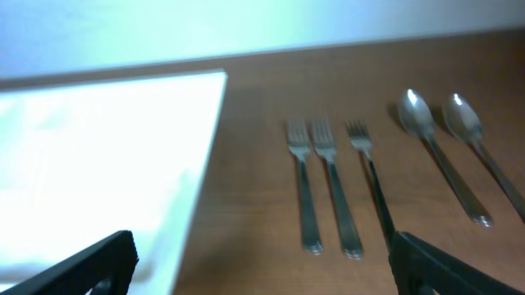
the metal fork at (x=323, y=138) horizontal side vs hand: Right
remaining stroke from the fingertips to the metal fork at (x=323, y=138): 26 centimeters
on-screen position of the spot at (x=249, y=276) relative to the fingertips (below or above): Below
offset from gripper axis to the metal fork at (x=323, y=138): Right by 8 centimeters and down by 7 centimeters
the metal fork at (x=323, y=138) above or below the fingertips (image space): Above
